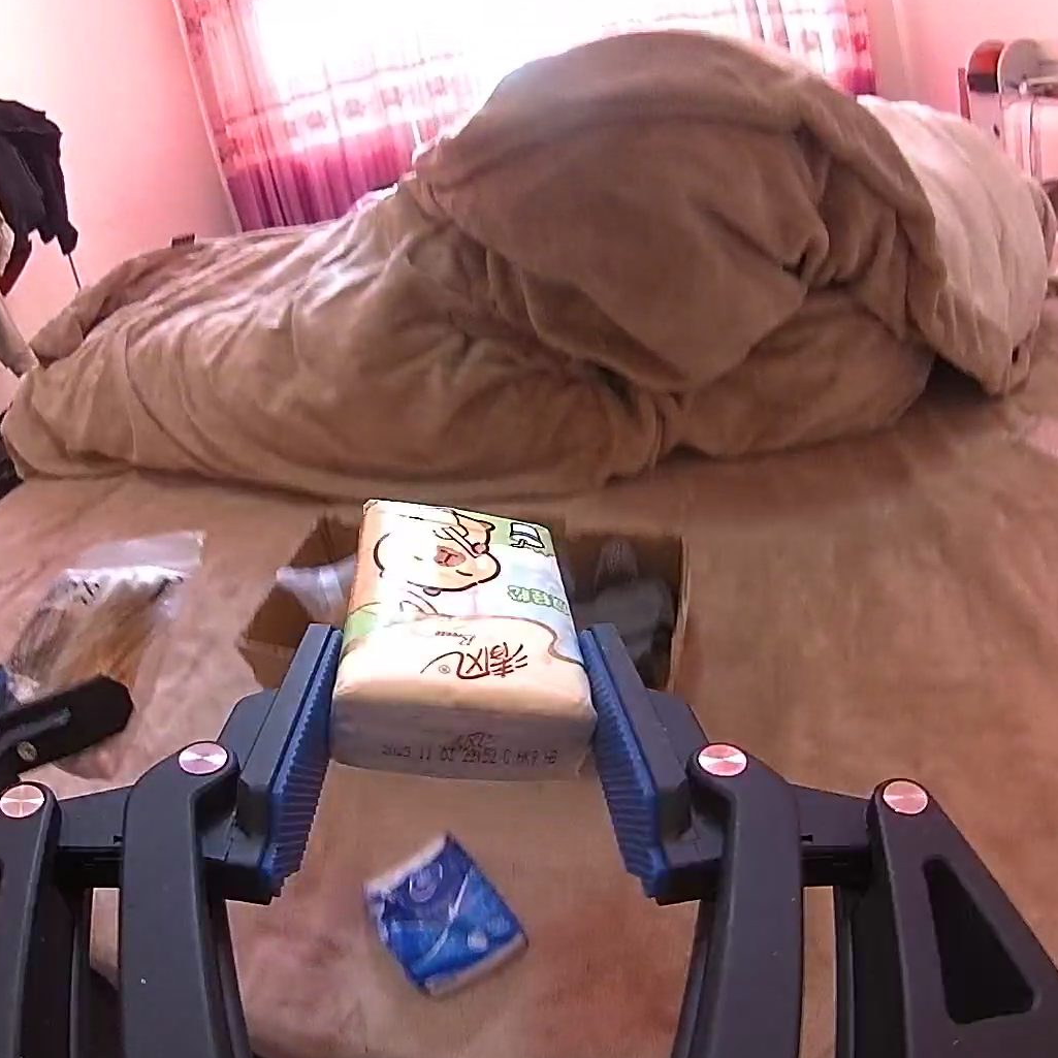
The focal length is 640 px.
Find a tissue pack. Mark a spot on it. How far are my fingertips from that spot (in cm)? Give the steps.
Where the fingertips would meet: at (465, 648), depth ≈ 12.9 cm
Tissue pack: at (466, 643), depth ≈ 11.1 cm
Ahead = object depth - fingertip depth = 11.1 - 12.9 = -1.8 cm
Right of the fingertips ≈ 0.0 cm
Down from the fingertips ≈ -0.6 cm
Distance = √(ahead² + right² + down²) = √((-1.8)² + 0.0² + (-0.6)²) = 1.9 cm
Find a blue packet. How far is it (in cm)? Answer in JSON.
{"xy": [447, 927], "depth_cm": 23.9}
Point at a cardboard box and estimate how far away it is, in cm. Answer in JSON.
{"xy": [672, 612], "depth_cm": 33.3}
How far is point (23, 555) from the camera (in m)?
0.638
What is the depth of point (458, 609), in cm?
12.0
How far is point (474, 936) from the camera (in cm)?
23.4
